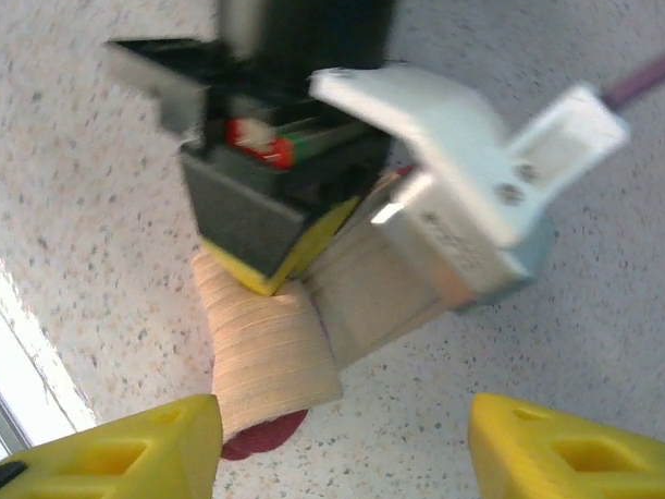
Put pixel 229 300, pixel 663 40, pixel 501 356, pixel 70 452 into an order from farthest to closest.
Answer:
1. pixel 663 40
2. pixel 501 356
3. pixel 229 300
4. pixel 70 452

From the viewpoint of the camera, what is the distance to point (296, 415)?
0.197m

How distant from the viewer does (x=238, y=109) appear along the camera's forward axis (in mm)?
108

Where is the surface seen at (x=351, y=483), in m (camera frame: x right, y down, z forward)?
(0.010, 0.125, 0.225)

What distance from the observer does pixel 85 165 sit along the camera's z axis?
8.45 inches

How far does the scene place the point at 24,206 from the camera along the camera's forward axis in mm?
206

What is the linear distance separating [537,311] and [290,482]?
178 millimetres

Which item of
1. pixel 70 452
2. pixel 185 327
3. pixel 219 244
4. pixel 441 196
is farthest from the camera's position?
pixel 185 327

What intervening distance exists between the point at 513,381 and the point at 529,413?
199 mm

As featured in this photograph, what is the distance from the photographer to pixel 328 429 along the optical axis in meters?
0.226

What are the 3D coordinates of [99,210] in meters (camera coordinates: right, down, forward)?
(-0.116, -0.019, 0.213)

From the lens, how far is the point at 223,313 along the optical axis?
0.191 metres

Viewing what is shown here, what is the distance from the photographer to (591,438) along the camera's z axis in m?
0.069

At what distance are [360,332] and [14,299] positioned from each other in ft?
0.557

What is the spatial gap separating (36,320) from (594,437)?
22.5 centimetres

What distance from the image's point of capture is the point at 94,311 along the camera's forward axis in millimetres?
207

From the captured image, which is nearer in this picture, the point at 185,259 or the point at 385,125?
the point at 385,125

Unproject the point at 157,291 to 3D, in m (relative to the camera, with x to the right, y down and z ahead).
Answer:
(-0.088, 0.021, 0.215)

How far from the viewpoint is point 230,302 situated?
0.627 ft

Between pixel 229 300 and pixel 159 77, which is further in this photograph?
pixel 229 300

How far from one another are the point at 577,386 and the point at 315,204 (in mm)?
228

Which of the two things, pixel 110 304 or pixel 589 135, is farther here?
pixel 110 304
